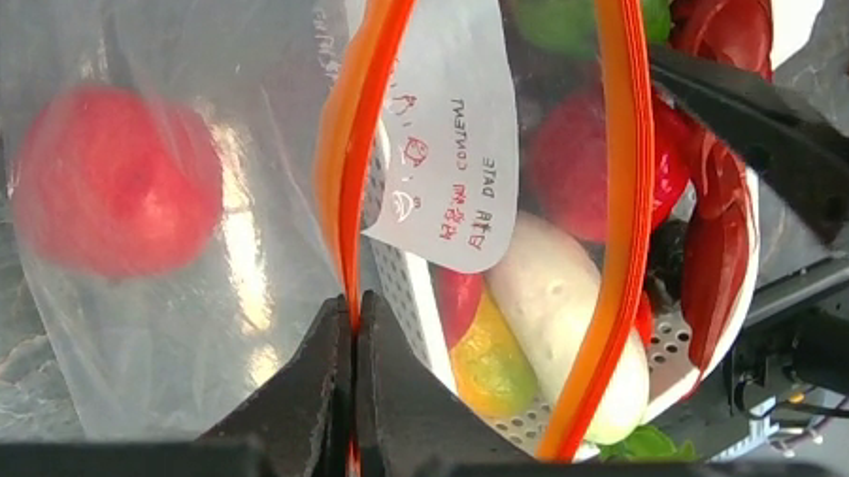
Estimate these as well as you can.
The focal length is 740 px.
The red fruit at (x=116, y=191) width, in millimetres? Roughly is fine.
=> roughly 87 mm
